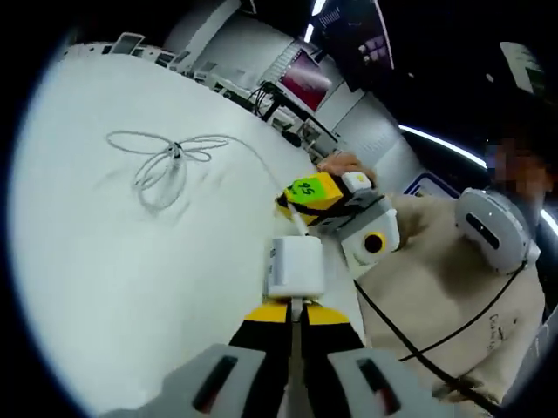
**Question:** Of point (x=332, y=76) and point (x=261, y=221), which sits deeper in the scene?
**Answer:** Point (x=332, y=76).

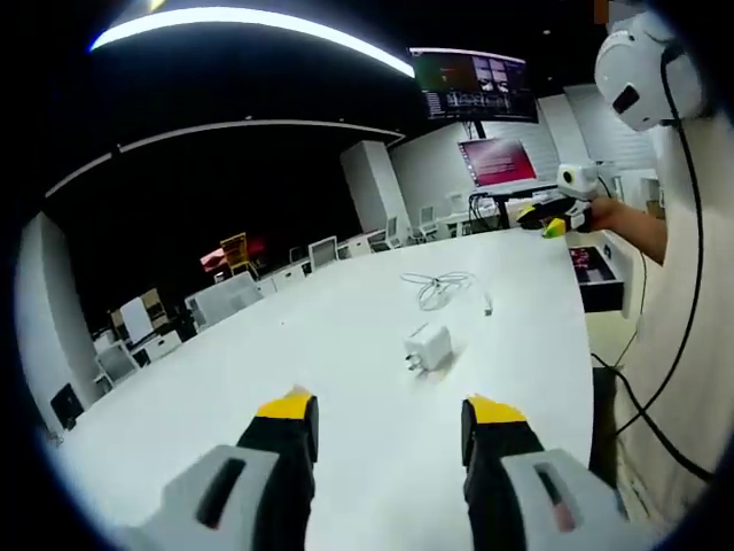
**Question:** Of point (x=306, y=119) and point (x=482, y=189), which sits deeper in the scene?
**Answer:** Point (x=306, y=119).

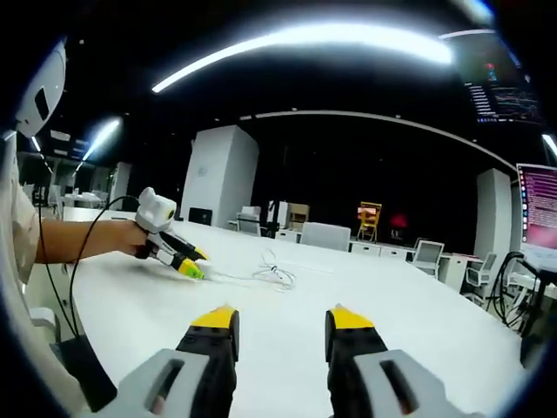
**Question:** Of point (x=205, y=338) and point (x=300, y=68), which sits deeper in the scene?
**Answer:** Point (x=300, y=68).

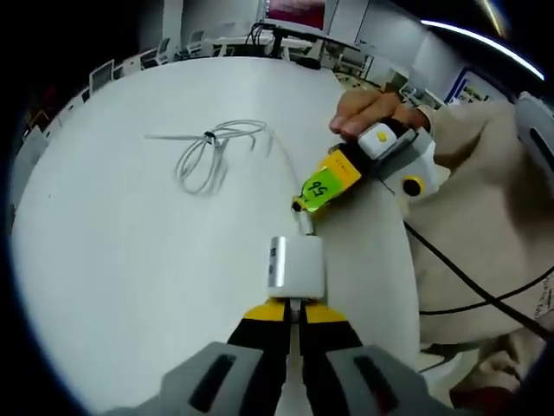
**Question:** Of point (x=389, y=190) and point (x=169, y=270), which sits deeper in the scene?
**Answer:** Point (x=389, y=190).

